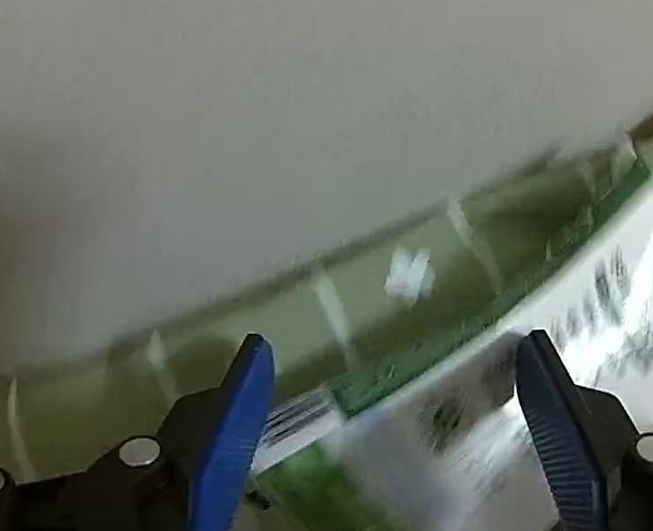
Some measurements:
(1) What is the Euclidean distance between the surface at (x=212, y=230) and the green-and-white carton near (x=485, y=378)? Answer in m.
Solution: 0.089
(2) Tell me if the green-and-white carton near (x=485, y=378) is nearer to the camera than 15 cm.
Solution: yes
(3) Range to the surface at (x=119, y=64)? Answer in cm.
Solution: 10.5
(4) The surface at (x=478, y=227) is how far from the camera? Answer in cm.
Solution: 18.5
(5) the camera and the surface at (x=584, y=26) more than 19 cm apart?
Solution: no
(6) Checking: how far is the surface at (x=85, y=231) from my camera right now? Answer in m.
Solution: 0.139
